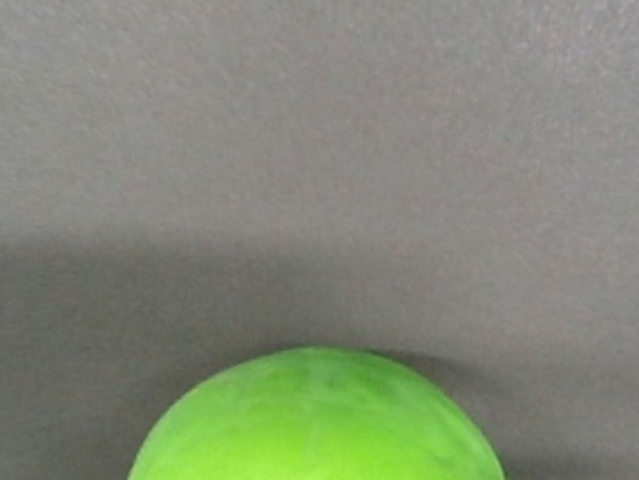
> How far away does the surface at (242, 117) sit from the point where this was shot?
about 17.8 cm
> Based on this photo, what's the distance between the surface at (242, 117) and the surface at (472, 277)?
about 5.8 cm
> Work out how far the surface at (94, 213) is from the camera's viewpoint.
about 18.2 cm
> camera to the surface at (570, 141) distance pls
about 17.4 cm
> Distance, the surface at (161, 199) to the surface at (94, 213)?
about 1.4 cm
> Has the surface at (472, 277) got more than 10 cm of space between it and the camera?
yes
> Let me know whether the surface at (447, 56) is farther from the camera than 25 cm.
no
